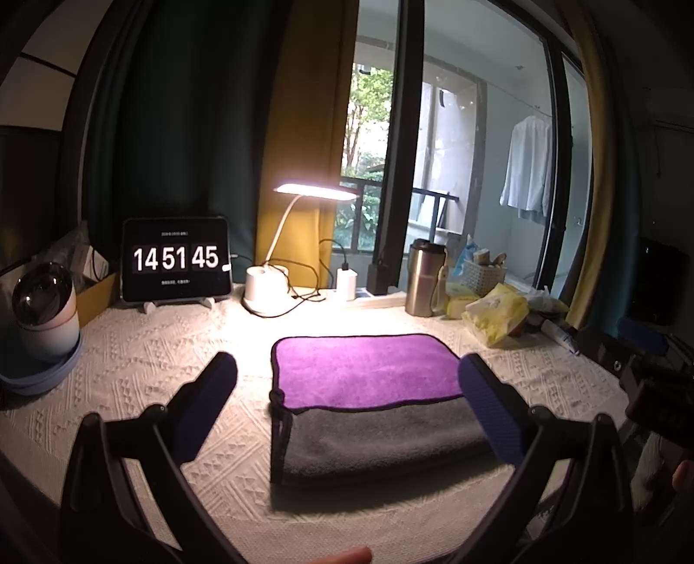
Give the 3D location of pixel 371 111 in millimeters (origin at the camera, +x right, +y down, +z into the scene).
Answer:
(237, -1500, 2014)

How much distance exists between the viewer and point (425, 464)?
202 millimetres

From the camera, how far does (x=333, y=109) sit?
0.480 meters

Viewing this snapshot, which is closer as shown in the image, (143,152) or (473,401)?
(473,401)

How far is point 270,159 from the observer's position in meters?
0.501

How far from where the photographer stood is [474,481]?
0.618ft

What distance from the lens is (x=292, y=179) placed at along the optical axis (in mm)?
524

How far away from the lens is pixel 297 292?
0.627m

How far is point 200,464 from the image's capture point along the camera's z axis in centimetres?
17.8

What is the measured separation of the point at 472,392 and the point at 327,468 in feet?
0.535

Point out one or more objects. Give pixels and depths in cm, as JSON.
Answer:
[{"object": "white textured tablecloth", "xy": [143, 372], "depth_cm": 26.9}, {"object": "lit desk lamp", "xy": [269, 286], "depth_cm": 53.4}, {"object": "white basket", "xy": [482, 273], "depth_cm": 61.6}, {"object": "tablet clock", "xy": [175, 259], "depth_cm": 47.3}, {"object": "steel tumbler", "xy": [425, 277], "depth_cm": 55.1}, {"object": "folded towel", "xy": [369, 403], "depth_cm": 30.4}]

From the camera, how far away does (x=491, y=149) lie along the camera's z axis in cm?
204.8

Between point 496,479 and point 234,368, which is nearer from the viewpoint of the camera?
point 234,368

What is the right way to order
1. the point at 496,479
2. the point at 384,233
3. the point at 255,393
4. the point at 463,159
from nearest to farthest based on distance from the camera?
the point at 496,479 → the point at 255,393 → the point at 384,233 → the point at 463,159

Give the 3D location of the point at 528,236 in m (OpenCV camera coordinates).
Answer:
(1.726, -0.412, 2.058)

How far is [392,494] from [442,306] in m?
0.440

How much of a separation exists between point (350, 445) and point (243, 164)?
0.546m

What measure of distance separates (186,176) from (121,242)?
0.205 meters
